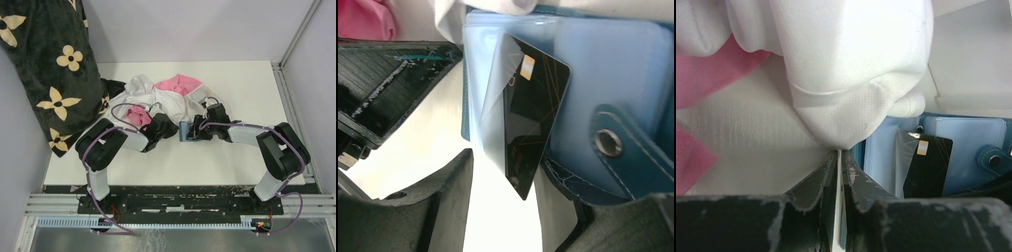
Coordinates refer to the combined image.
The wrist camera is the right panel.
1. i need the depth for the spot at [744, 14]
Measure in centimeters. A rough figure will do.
The depth is 8 cm.
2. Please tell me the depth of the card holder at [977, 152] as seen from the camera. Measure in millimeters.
The camera is 177 mm from the card holder at [977, 152].
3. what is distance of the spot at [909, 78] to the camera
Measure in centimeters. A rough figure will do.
That's 12 cm.
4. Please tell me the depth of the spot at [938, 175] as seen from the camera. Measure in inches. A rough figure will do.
That's 7 in.
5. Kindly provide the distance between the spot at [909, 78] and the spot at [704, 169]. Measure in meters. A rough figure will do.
Around 0.11 m.
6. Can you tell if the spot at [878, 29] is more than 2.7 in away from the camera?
Yes.
